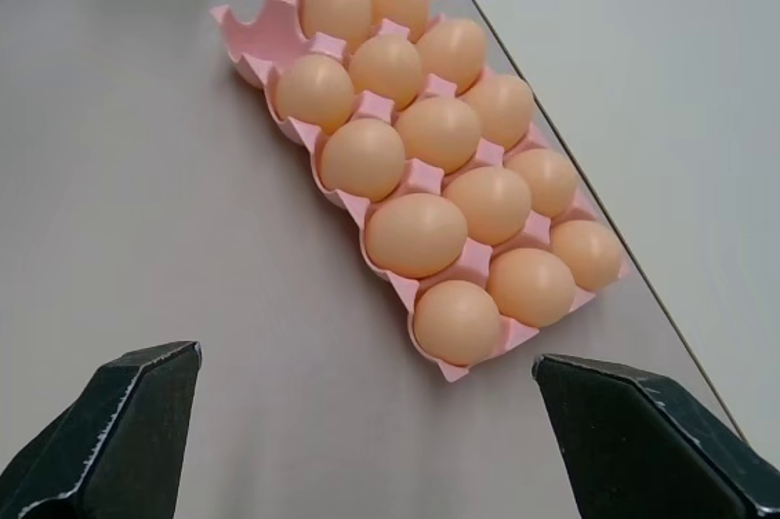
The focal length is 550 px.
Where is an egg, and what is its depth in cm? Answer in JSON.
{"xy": [529, 286], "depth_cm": 25.5}
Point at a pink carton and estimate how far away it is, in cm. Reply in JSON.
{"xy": [265, 44], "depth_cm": 30.4}
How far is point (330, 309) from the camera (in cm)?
26.5
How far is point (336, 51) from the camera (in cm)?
29.0
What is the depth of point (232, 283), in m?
0.254
